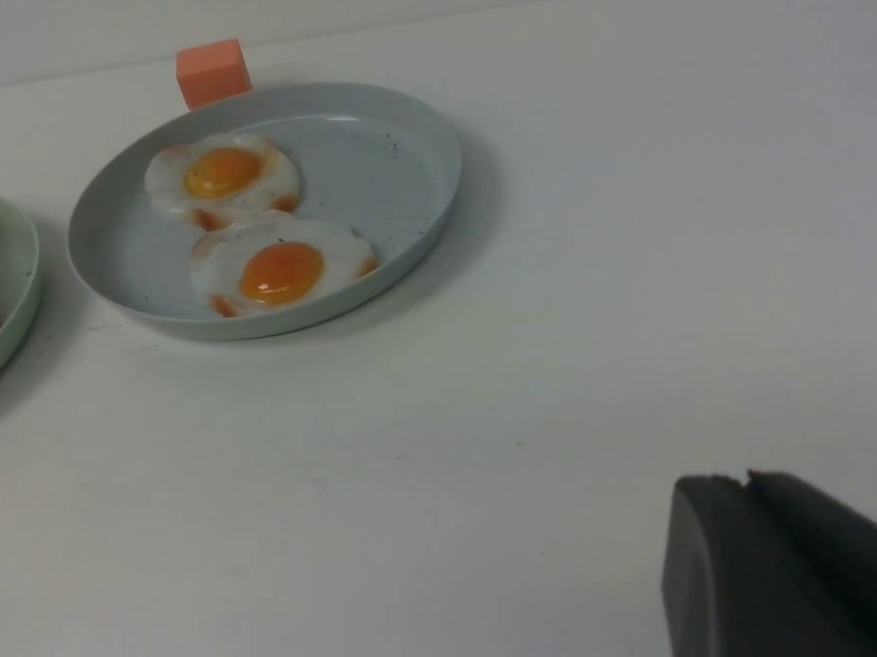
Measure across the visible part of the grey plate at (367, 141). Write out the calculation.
Real size: about 18.0 cm
Edge pixels: (72, 265), (460, 160)
Size in the image = sqrt((460 - 72)^2 + (265 - 160)^2) = 402 px
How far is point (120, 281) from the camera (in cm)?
38.5
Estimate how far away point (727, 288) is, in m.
0.327
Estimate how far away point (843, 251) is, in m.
0.331
